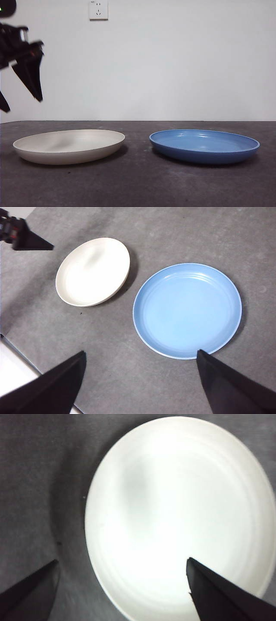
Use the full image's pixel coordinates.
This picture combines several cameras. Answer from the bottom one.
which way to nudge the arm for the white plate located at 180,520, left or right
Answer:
I'm going with right.
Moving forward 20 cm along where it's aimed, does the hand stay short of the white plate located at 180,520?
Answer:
Nope.
